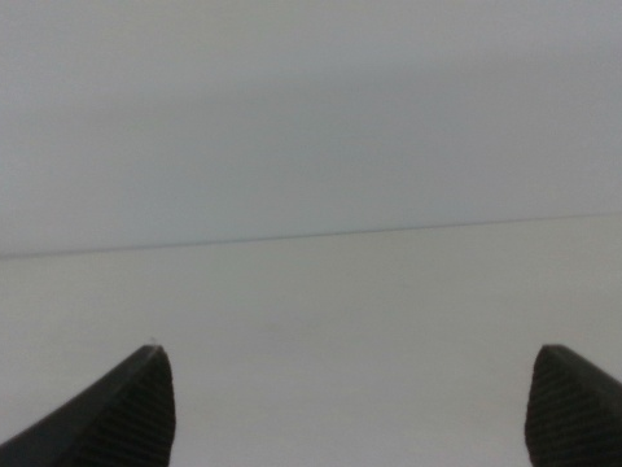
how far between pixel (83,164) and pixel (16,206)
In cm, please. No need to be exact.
12 cm
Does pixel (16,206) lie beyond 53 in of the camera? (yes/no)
No
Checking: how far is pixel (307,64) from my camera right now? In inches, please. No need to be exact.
21 in
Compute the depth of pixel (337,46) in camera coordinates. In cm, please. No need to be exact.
53 cm
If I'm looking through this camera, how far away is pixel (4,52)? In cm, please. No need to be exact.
57 cm
